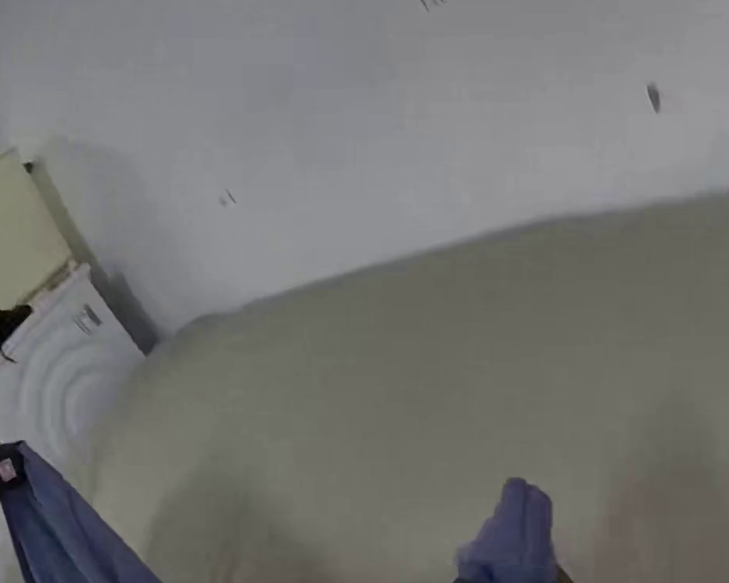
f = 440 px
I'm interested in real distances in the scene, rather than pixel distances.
The distance separating the point at column 705, row 167 and the point at column 634, row 160 is roughly 146 mm.
The distance separating the point at column 651, row 91 and the point at column 163, row 504 is roughly 1069 mm.
The distance separating the point at column 490, row 484 and the point at column 202, row 542 is roughly 380 mm.
The point at column 202, row 542 has a depth from the camera of 496 mm.
The point at column 490, row 484 is at a depth of 365 mm.
From where the picture was taken, the point at column 457, row 469 is about 400 mm away.
The point at column 163, row 504 is at a depth of 615 mm.
